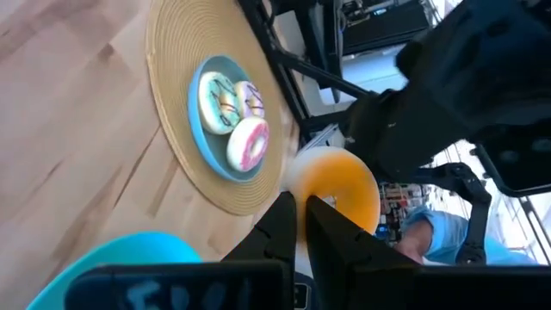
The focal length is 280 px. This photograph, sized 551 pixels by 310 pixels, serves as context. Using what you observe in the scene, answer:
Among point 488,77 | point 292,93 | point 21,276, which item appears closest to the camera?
point 488,77

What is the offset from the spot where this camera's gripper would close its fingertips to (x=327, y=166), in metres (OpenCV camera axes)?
(0.010, -0.016, 0.001)

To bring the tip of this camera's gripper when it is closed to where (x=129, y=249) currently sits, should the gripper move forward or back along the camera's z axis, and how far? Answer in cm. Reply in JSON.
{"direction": "forward", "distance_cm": 11.8}

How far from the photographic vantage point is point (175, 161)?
0.317 m

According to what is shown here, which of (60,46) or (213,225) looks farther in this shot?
(213,225)

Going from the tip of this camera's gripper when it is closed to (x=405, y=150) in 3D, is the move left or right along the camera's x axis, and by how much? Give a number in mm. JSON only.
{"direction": "right", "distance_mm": 45}

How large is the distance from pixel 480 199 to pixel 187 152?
2.413 feet

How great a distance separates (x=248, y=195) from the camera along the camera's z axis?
460mm

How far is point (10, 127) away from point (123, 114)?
8.8 centimetres

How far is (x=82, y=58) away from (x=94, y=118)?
1.99 inches

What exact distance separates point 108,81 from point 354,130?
0.730ft

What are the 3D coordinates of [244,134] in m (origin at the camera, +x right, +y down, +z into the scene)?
(-0.044, -0.031, 0.378)

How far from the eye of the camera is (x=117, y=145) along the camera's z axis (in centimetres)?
25.2

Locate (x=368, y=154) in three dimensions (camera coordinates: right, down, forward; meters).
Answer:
(0.054, -0.002, 0.165)

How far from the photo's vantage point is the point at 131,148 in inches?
10.42

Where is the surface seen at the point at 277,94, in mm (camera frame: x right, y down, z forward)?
(0, -154, 678)

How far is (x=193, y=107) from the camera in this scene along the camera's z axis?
0.332 metres

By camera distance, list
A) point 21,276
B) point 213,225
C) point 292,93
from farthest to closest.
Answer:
point 292,93 → point 213,225 → point 21,276

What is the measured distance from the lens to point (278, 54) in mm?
651

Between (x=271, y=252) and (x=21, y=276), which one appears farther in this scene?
(x=21, y=276)

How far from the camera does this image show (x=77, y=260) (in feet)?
0.680

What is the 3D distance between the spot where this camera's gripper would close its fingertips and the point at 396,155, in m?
0.048

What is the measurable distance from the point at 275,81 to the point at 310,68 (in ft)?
0.293

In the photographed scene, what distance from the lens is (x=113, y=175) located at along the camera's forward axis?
24.4 cm

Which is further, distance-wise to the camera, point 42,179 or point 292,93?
point 292,93

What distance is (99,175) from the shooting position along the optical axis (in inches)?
9.15

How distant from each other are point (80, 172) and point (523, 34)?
11.03 inches
